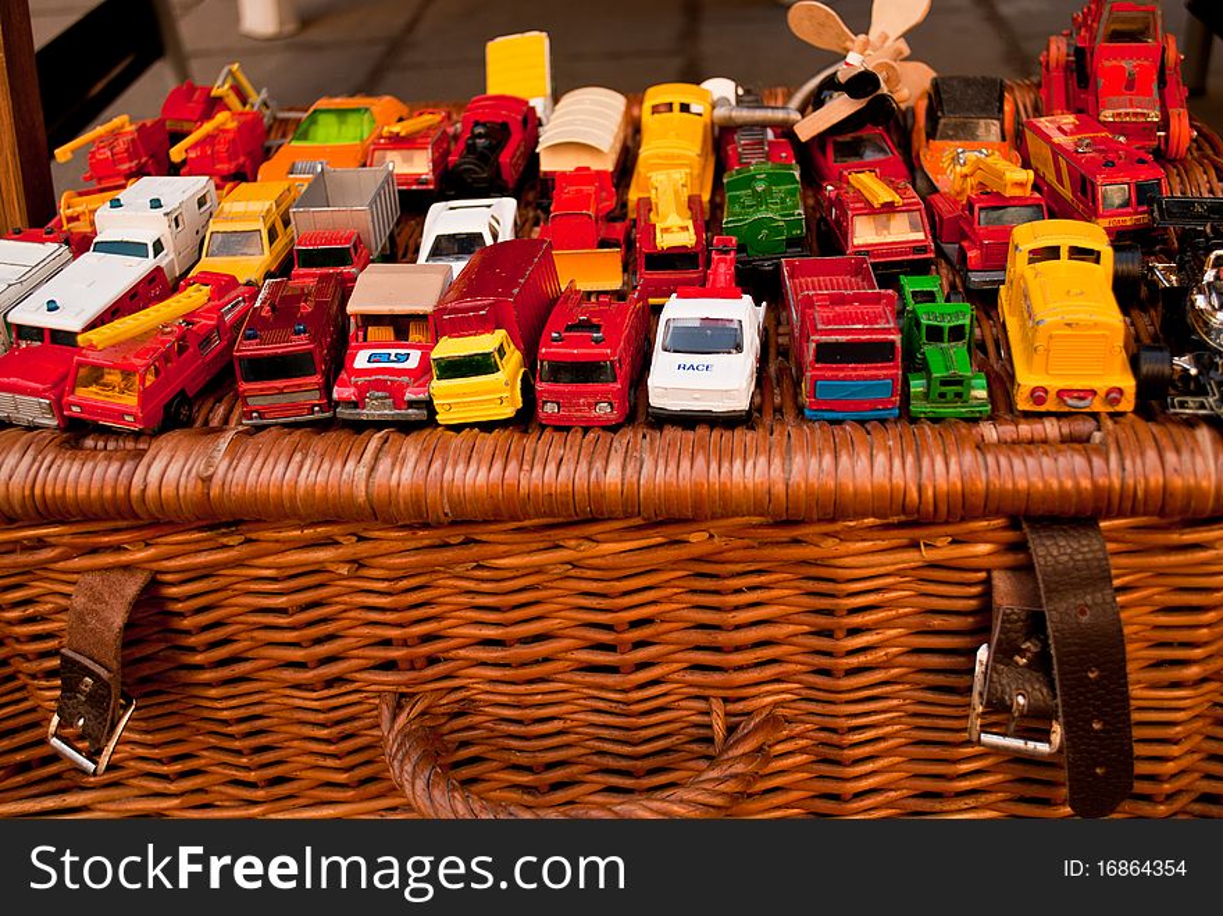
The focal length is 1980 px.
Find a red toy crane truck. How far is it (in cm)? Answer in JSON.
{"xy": [159, 356], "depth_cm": 51.9}
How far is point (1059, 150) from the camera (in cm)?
58.0
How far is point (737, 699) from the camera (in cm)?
52.0
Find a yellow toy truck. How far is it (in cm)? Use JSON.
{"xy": [1065, 320], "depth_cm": 48.7}
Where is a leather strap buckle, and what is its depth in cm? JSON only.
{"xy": [88, 713], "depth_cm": 50.4}
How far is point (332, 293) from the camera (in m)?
0.549
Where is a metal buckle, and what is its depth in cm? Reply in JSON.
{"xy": [1015, 717], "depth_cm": 48.8}
